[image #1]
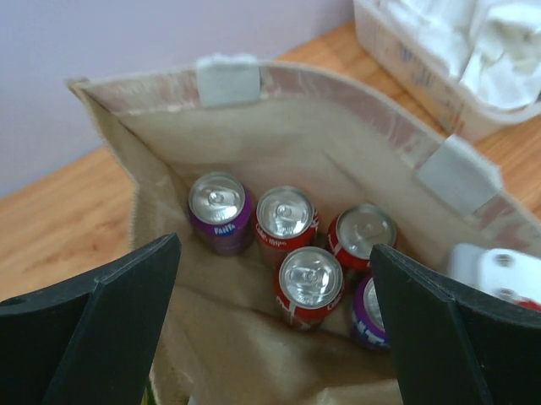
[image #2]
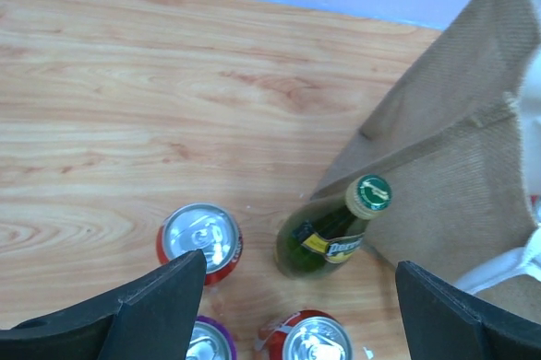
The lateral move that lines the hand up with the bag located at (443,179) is 99 mm to the right.
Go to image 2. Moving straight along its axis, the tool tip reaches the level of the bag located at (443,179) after 105 mm.
